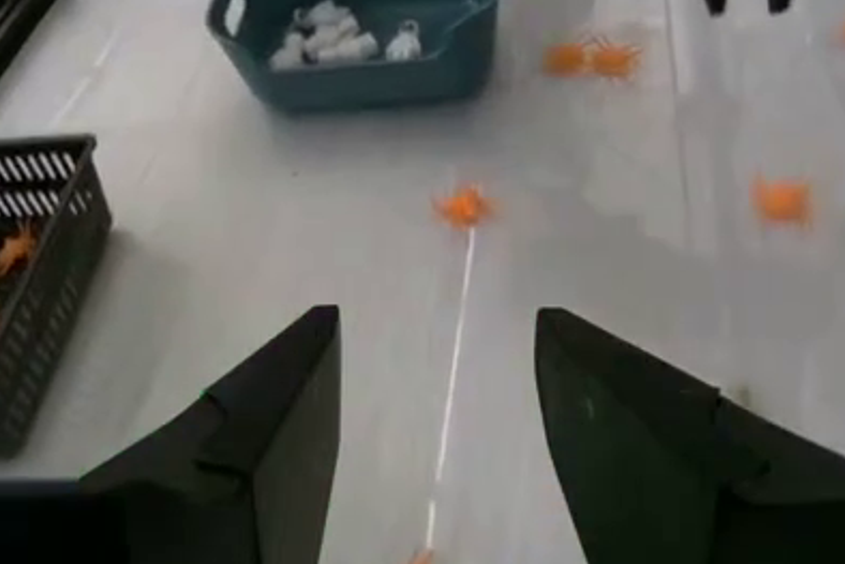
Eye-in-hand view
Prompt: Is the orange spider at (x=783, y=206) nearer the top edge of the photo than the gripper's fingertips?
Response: Yes

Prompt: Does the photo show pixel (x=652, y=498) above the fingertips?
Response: No

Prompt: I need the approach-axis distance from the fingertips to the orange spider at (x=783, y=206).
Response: Roughly 7 in

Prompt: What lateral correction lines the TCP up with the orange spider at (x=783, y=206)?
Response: Right: 6 in

